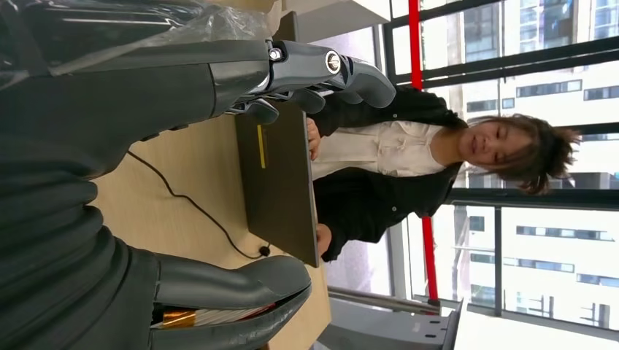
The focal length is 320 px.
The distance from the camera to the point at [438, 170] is 88.7 cm.
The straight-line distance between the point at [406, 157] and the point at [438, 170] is 9.6 cm.
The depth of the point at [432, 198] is 89.9 cm.
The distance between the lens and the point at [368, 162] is 92.9 cm.
